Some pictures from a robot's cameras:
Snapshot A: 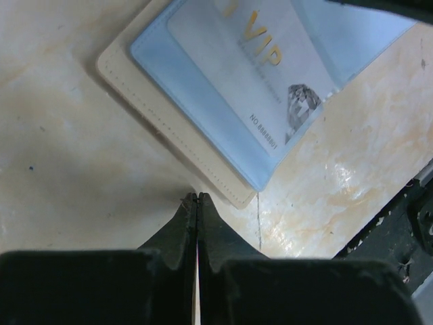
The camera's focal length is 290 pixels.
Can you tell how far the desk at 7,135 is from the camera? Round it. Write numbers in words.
four inches
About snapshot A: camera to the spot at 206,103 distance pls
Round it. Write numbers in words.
five inches
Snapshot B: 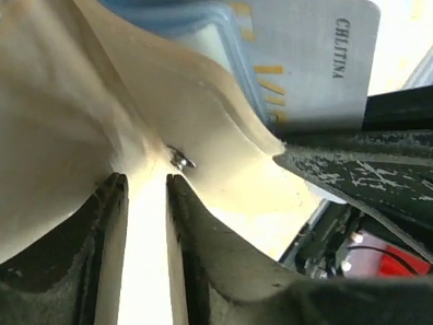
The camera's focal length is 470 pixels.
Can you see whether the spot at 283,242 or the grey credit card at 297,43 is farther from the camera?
the spot at 283,242
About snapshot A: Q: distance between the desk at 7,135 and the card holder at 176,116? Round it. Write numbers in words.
three inches
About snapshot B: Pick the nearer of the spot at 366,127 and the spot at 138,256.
the spot at 366,127
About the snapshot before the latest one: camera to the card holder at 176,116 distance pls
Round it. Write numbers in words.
five inches
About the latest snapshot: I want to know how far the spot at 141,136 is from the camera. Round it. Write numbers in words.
six inches
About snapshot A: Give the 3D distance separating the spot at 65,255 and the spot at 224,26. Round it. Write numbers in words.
five inches
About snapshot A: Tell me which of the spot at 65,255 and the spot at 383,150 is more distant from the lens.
the spot at 383,150
